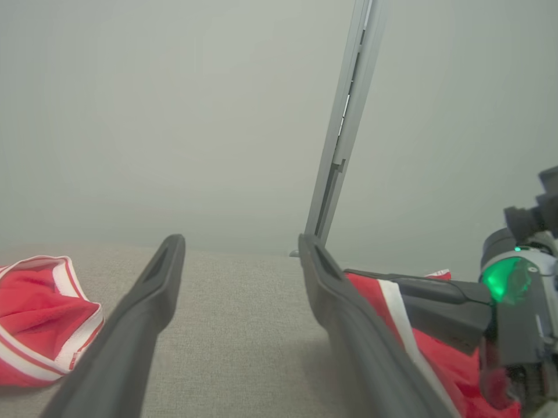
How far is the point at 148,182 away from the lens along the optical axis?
660 millimetres

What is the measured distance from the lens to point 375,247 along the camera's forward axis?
2.701ft

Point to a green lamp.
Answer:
(505,278)

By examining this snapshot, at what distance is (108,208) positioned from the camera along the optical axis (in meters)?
0.665

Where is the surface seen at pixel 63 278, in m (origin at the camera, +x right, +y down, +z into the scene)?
(-0.225, 0.073, 0.270)

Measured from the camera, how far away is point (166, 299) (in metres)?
0.077

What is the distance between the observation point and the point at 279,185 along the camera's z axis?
715 mm

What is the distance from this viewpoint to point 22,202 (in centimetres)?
62.2

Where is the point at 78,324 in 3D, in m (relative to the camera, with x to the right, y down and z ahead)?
(-0.175, 0.102, 0.225)

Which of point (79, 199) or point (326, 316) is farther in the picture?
point (79, 199)

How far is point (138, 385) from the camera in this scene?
60mm

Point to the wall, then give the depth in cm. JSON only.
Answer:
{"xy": [107, 116], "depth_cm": 59.7}

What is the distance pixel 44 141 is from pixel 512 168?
3.764 ft

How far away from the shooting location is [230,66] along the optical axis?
0.610 meters

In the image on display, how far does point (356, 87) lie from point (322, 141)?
13.9 centimetres

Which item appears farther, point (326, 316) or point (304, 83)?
point (304, 83)

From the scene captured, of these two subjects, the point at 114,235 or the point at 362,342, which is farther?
the point at 114,235

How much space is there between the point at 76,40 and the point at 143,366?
719mm

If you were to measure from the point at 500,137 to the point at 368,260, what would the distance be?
445 mm
